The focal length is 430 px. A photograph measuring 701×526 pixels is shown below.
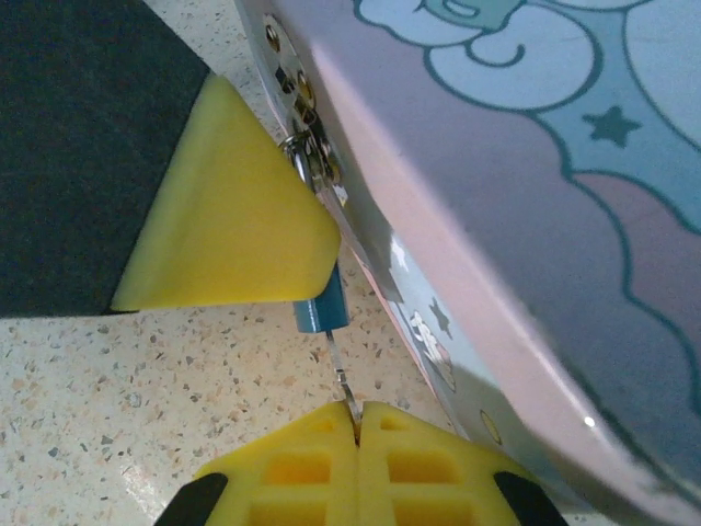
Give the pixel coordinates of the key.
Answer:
(342, 378)

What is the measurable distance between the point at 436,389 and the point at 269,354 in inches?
2.10

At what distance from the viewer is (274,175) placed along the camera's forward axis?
0.07 metres

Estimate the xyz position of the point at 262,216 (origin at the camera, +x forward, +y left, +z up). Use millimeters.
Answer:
(68, 14, 8)

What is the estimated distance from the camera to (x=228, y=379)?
0.13 metres

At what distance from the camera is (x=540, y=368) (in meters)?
0.04

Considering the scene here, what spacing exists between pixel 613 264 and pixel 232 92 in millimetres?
52

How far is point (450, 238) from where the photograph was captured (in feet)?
0.15

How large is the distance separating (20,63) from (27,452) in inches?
5.32

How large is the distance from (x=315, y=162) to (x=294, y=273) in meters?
0.03

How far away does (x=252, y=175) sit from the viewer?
0.211 ft

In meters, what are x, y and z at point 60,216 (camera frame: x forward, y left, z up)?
(0.052, 0.036, 0.006)

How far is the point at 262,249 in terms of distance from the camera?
0.07 m

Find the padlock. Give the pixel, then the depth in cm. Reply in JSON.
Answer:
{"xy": [320, 310], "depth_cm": 8.4}

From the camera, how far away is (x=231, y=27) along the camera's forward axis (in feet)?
0.70

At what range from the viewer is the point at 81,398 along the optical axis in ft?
0.46

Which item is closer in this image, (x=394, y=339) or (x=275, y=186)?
(x=275, y=186)

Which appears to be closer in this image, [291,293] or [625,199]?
[625,199]

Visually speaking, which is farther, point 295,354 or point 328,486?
point 295,354
